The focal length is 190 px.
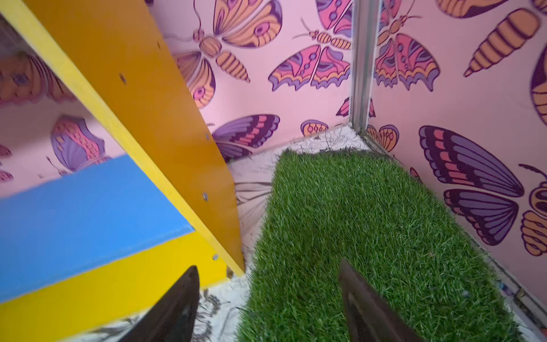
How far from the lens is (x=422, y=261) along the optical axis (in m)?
0.231

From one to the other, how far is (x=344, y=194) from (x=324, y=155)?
0.335ft

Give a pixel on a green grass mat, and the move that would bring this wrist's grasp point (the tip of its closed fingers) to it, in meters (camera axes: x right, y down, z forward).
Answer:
(369, 221), offset (0.145, 0.023, 0.178)

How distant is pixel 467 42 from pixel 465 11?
0.032 metres

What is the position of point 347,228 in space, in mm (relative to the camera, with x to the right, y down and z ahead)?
(112, 82, 274)

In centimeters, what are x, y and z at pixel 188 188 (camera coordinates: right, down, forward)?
(-7.9, 2.0, 18.9)

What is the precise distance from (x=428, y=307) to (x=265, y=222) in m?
0.210

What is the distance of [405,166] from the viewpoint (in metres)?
0.396

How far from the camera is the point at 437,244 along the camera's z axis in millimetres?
241

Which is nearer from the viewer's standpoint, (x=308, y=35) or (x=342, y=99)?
(x=308, y=35)

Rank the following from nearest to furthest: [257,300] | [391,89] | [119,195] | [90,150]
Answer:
1. [257,300]
2. [119,195]
3. [391,89]
4. [90,150]

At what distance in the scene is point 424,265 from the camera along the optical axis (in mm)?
228

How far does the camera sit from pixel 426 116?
31.1 cm

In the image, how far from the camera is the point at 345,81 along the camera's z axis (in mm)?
453

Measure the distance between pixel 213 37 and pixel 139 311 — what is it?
0.446m

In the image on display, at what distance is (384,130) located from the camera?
437mm

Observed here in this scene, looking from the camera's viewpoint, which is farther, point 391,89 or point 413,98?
point 391,89

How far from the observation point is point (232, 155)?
20.51 inches
